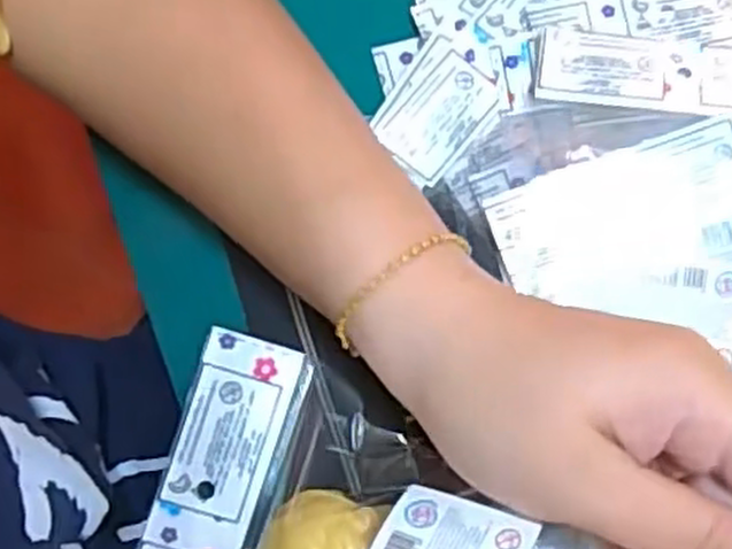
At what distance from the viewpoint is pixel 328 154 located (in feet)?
0.849

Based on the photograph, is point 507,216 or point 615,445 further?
point 507,216

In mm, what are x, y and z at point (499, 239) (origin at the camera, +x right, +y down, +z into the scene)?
(46, -12, 297)

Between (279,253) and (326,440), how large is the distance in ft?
0.194

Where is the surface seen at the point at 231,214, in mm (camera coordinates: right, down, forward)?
(-39, -18, 283)

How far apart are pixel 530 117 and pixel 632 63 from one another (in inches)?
1.59

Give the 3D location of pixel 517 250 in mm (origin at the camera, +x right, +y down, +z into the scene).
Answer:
(52, -8, 294)

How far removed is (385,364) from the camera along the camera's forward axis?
237 millimetres

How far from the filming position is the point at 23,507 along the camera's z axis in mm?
235

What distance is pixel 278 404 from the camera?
276mm

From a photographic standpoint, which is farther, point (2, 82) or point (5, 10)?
point (2, 82)

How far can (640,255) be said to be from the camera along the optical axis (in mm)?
285

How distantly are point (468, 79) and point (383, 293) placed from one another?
0.380 ft

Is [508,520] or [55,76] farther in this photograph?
[55,76]

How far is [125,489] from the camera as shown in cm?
34.2

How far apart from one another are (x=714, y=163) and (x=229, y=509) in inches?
7.72

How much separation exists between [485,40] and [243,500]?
0.597 ft

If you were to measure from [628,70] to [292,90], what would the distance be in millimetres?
118

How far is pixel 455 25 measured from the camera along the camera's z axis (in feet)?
1.082

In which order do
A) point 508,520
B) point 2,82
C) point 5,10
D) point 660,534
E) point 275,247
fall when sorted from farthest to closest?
point 2,82 > point 5,10 > point 275,247 > point 508,520 > point 660,534

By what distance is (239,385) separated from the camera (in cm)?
27.7

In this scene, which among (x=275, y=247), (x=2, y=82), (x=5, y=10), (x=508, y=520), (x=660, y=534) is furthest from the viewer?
(x=2, y=82)

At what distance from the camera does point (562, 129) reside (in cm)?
30.7
